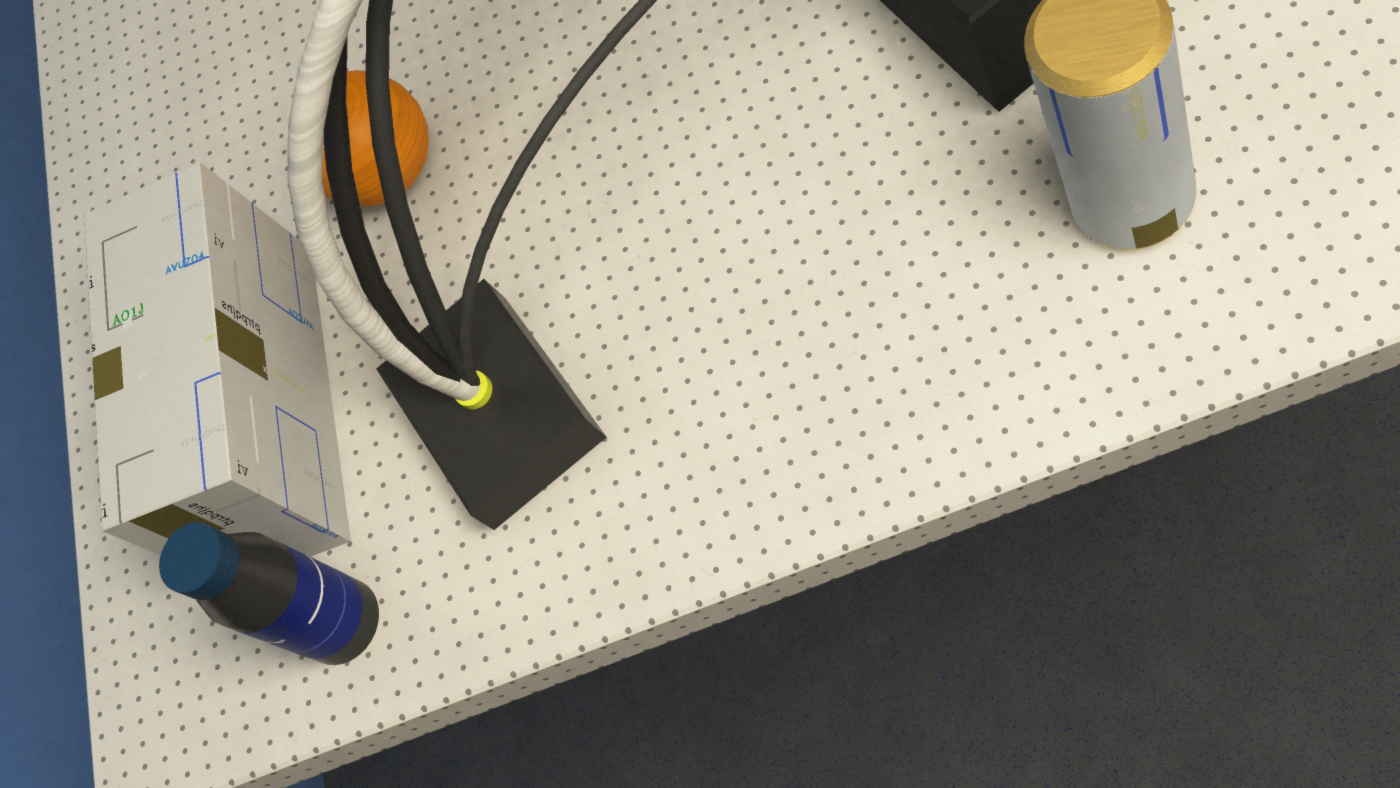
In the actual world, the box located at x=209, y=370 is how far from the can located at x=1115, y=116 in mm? Approx. 404mm
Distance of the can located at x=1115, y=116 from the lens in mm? Approx. 571mm
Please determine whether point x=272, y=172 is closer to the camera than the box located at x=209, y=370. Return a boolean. False
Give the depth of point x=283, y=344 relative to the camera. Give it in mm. Approx. 764mm
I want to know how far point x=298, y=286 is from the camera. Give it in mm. Approx. 802mm
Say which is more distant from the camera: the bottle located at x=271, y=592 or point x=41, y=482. Point x=41, y=482
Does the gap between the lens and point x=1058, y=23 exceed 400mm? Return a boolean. True
